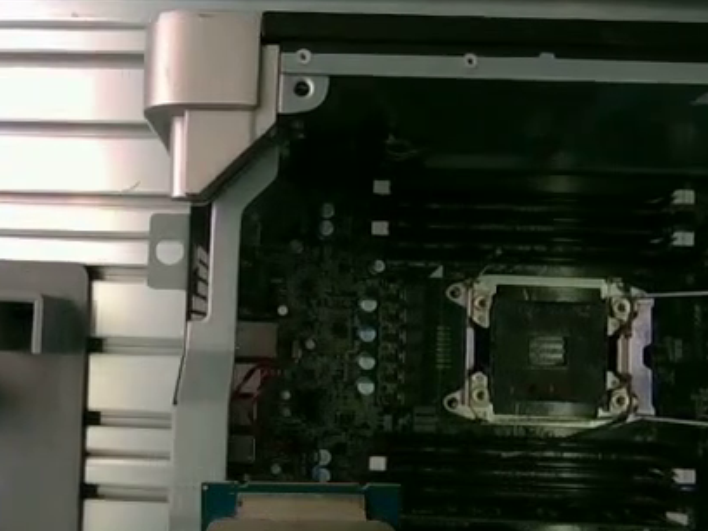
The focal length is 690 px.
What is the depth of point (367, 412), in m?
0.350
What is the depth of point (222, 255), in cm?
22.1
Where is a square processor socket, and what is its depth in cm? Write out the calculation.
Pixel: (557, 344)
Opposite edges: (467, 347), (642, 353)
Apparent size = sqrt((642 - 467)^2 + (353 - 347)^2) = 175 px
True size: about 8.5 cm
Distance = focal length * true size / apparent size = 690 * 8.5 / 175 = 33.5 cm
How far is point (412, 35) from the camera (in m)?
0.206
